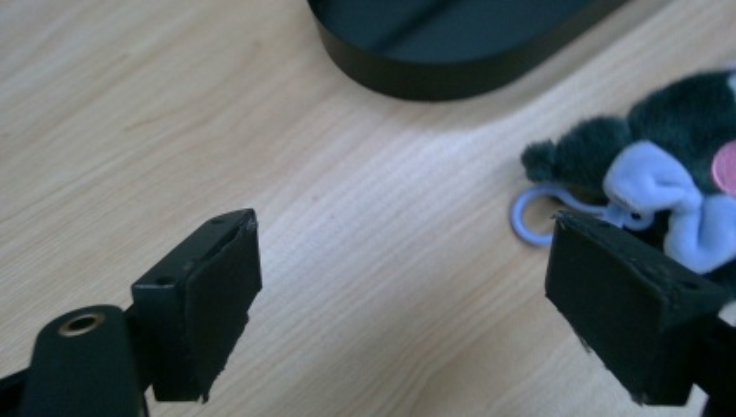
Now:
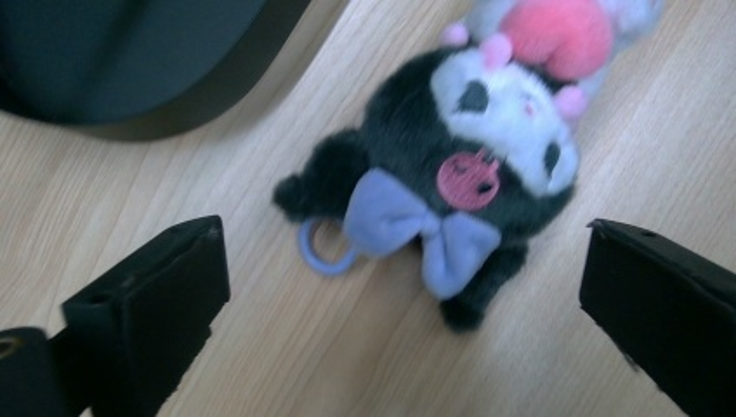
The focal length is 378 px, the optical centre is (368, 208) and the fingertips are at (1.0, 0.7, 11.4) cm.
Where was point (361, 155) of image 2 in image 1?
[630, 131]
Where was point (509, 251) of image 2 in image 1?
out of view
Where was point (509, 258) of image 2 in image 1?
out of view
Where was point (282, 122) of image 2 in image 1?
[523, 117]
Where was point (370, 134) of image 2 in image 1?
[649, 114]
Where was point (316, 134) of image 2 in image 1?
[552, 132]
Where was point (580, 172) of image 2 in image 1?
out of view
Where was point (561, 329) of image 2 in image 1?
out of view
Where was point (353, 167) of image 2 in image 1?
[616, 141]
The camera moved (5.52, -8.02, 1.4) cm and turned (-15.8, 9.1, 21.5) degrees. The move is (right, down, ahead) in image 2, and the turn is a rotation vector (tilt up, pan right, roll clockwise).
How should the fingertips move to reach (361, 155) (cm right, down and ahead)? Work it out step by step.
Same point in image 1: (630, 131)
Lens distortion: small
With the camera's turn undone = (630, 131) rotated by (15.8, -9.1, -21.5) degrees = (511, -60)
Shift in y = -60 - 155 = -215 px
Pixels from centre = -60 - 208 = -268 px
Depth = (focal length * move down - pixels from centre * move ahead) / shift = (378 * (-8.02) - (-268) * 1.4) / (-215) = (-3031.56 - (-375.2)) / (-215) = -2656.36 / (-215) = 12.4 cm
Right of the camera = (x - centre x) * depth / focal length = (361 - 368) * 12.4 / 378 = -0.2 cm
Down from the camera = (y - centre y) * depth / focal length = (155 - 208) * 12.4 / 378 = -1.7 cm
From the fingertips = (right, down, depth) - fingertips = (-0.2, -1.7, 12.4) - (1.0, 0.7, 11.4) = (-1.2, -2.4, 1.0) cm
Between the fingers? no
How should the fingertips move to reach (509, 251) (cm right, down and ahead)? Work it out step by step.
Same point in image 1: out of view, so can't triangulate
Depth by eye ~ 13.1 cm
Right of the camera = (x - centre x) * depth / focal length = (509 - 368) * 13.1 / 378 = 4.9 cm
Down from the camera = (y - centre y) * depth / focal length = (251 - 208) * 13.1 / 378 = 1.5 cm
From the fingertips = (right, down, depth) - fingertips = (4.9, 1.5, 13.1) - (1.0, 0.7, 11.4) = (3.9, 0.8, 1.7) cm
Between the fingers? maybe
